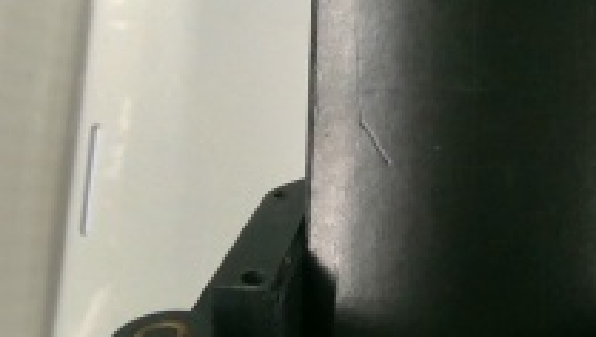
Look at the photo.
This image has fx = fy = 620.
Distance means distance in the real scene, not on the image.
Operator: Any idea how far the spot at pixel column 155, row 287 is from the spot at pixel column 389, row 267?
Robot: 13.5 centimeters
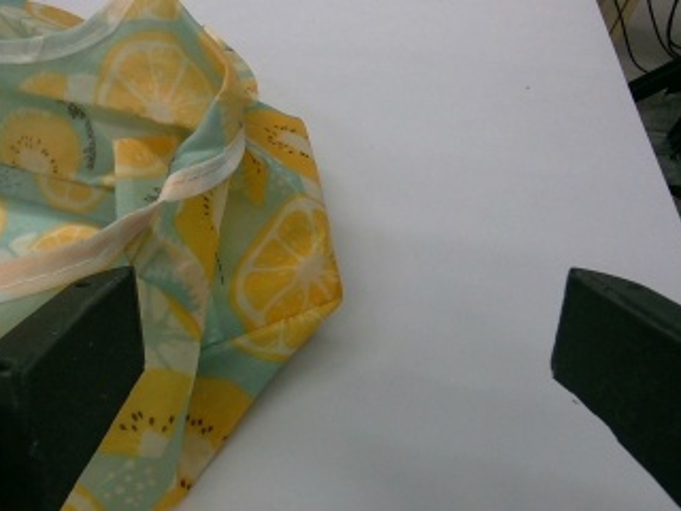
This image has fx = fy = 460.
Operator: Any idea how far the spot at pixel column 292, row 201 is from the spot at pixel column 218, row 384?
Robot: 6.3 centimeters
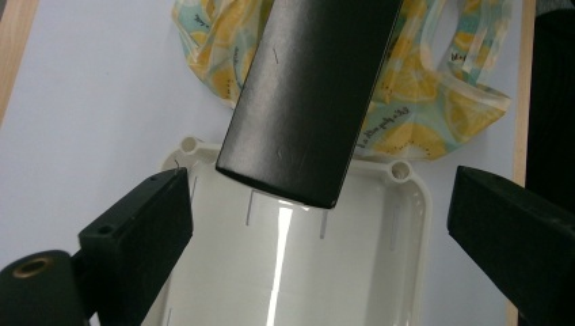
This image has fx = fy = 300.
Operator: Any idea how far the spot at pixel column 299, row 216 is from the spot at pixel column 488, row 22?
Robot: 22.1 centimeters
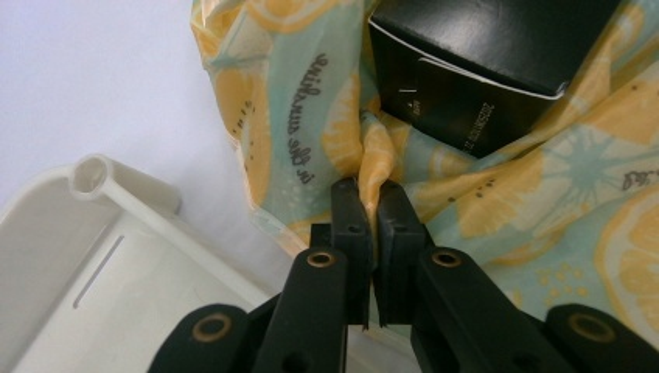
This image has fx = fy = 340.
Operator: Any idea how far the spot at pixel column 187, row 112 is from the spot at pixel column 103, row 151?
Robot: 4.7 centimeters
